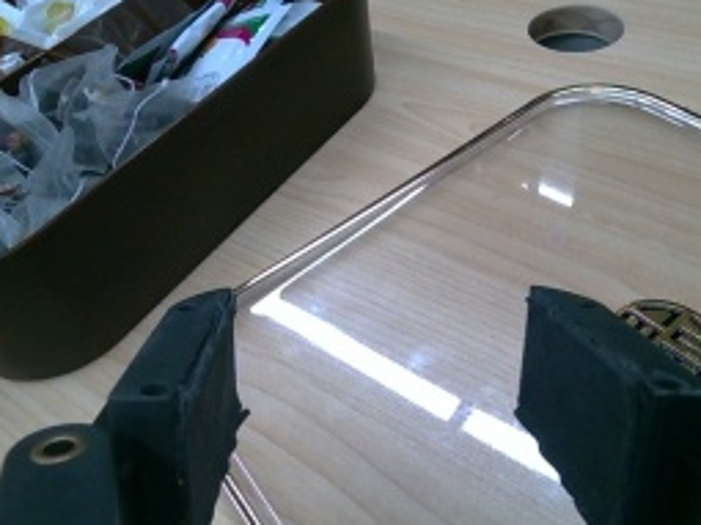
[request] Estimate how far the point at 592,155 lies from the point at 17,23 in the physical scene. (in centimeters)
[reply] Roughly 31.8 centimeters
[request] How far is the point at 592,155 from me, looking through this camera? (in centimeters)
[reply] Roughly 27.1 centimeters
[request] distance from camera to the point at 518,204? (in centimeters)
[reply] Roughly 25.6 centimeters
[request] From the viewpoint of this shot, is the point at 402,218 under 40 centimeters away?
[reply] Yep
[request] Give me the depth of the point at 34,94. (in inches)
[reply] Roughly 10.3 inches
